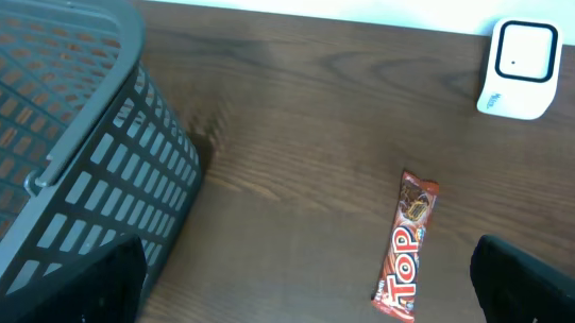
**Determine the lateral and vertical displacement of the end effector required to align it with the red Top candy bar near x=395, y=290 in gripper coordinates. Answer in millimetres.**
right: 109 mm, down: 280 mm

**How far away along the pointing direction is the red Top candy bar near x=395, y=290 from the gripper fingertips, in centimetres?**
21.6 cm

